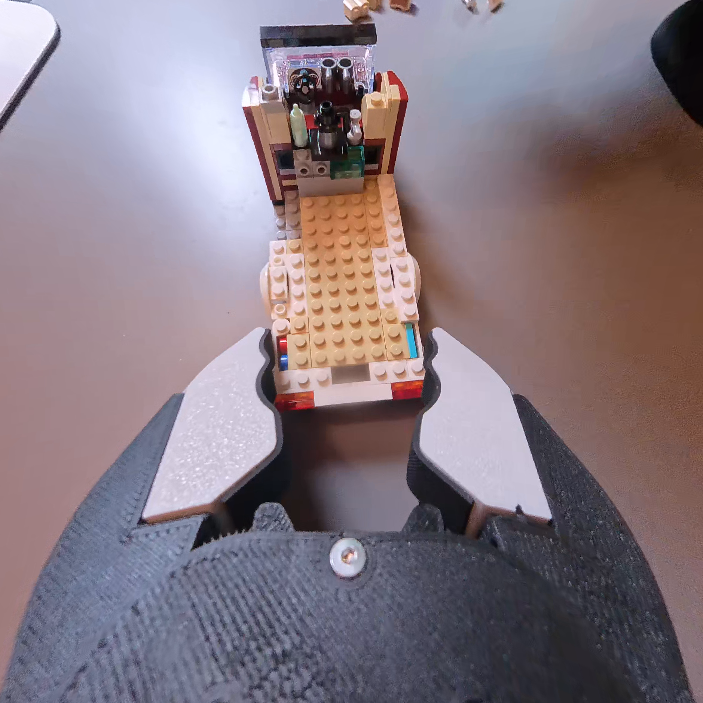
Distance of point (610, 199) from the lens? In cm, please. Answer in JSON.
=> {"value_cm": 18.1}
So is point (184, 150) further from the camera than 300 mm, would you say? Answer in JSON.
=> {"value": false}
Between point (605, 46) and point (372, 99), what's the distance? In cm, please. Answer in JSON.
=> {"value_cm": 23.2}
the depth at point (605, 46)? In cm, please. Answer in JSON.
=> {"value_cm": 21.9}
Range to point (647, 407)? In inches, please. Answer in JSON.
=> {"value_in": 5.7}
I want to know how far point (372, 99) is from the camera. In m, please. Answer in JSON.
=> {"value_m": 0.122}
